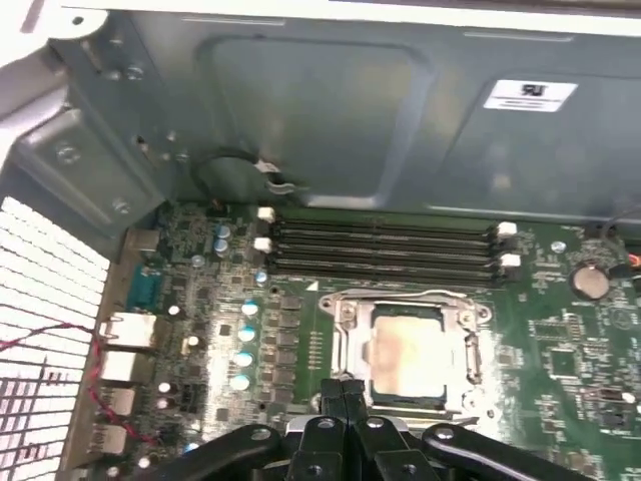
Operator: I want the depth gap: how far behind the surface at 438,100 is the closed cover at pixel 403,299, in cm?
Robot: 7.5cm
Operator: What depth would a depth sensor at the camera report for the surface at 453,145, in cm?
Robot: 19.3cm
Operator: Estimate the camera's range to the cpu at pixel 411,363. [cm]
Robot: 22.0cm
Operator: How far is the closed cover at pixel 403,299 away from the cpu at pixel 411,363, in cm?
Robot: 3.8cm
Operator: I'd like the distance from the camera to the surface at 301,299. [cm]
Robot: 24.0cm
Operator: In this picture, how far from the camera is the surface at 486,346, in cm?
Robot: 23.1cm
Operator: Camera-to-surface at 435,302 range, in cm?
Robot: 23.8cm
Operator: Roughly how far is the surface at 435,302 from the surface at 438,100 in the actual scene, in cm?
Robot: 12.1cm
